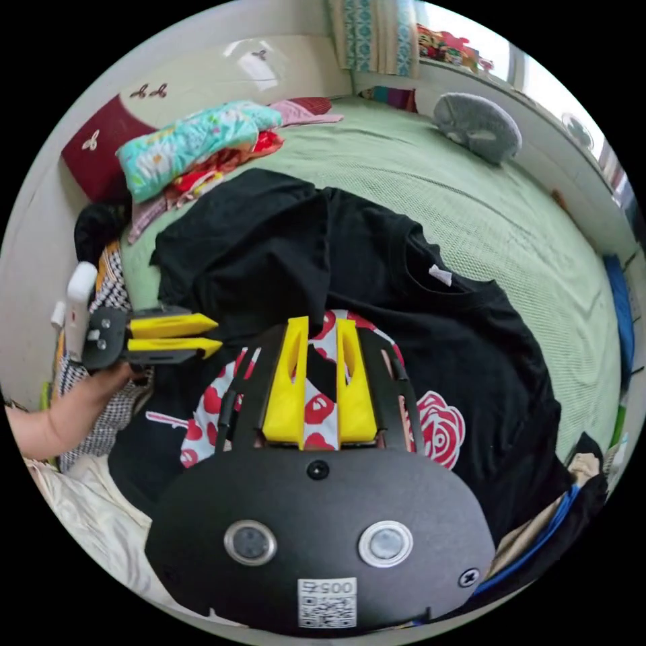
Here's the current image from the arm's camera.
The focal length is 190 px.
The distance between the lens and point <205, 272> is 0.249 metres.
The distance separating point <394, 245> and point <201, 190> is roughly 0.498 metres.
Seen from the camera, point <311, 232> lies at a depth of 0.255 metres.
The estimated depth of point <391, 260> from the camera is 0.230 metres.
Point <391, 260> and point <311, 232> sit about 0.121 metres from each other.
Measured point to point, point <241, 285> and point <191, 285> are 0.092 metres apart.
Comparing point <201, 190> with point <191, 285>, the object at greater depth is point <201, 190>.
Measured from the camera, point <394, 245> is 0.229 metres away.
